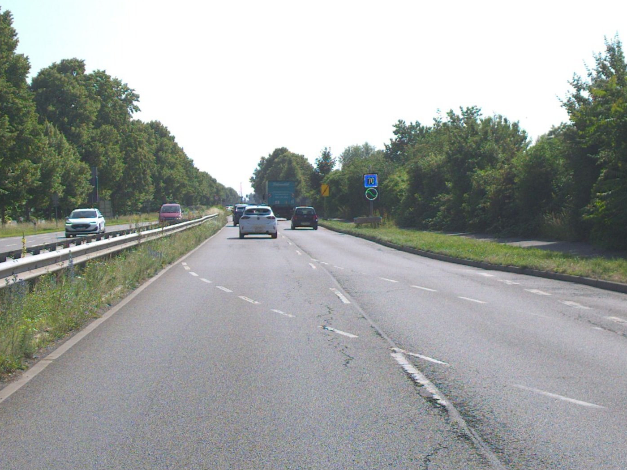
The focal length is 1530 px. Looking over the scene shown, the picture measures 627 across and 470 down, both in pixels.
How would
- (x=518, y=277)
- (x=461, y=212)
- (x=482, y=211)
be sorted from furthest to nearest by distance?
(x=461, y=212), (x=482, y=211), (x=518, y=277)

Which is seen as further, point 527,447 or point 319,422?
point 319,422

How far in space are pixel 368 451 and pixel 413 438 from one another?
2.11 ft

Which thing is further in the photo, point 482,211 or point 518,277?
point 482,211

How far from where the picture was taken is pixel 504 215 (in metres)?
64.7

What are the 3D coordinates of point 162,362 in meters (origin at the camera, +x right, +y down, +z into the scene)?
(-1.45, 1.21, 14.66)

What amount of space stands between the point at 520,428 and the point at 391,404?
4.58 ft

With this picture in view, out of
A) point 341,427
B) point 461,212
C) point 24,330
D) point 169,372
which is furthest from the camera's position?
point 461,212

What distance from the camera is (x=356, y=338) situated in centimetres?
1748

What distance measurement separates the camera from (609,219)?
4293cm

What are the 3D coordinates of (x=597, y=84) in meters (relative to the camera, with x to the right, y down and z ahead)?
(9.09, -4.78, 49.41)

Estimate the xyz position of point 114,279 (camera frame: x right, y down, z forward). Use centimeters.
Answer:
(-306, 68, 2353)

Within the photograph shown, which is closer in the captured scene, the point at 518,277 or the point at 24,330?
the point at 24,330

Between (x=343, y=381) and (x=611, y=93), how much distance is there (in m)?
30.0

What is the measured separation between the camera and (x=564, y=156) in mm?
59011

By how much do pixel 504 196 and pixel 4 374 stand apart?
55346 mm

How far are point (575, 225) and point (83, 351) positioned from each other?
135ft

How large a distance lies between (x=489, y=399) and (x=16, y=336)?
16.3ft

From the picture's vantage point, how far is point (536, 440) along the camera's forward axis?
33.3ft

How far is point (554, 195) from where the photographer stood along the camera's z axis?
59.2 metres

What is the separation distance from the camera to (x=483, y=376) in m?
13.9

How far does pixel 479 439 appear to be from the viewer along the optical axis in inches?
399

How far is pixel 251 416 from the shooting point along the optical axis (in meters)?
11.0
